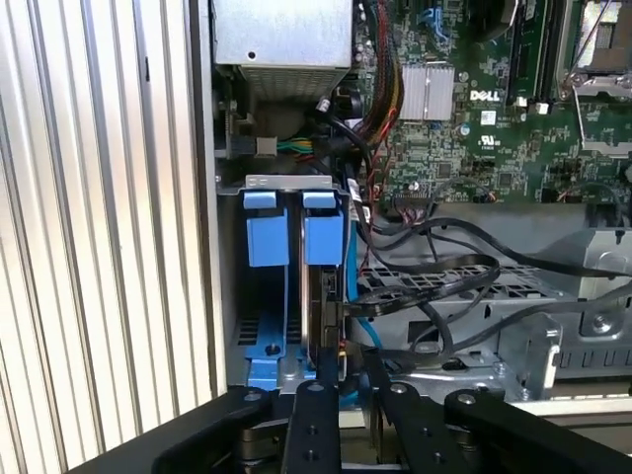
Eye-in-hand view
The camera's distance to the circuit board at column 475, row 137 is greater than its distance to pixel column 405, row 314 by 2.2 in.
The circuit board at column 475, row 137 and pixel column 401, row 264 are 5.2 in apart.
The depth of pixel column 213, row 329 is 7.9 in.
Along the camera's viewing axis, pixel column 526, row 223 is 15.1 in out.
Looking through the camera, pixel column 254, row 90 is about 9.4 in away.
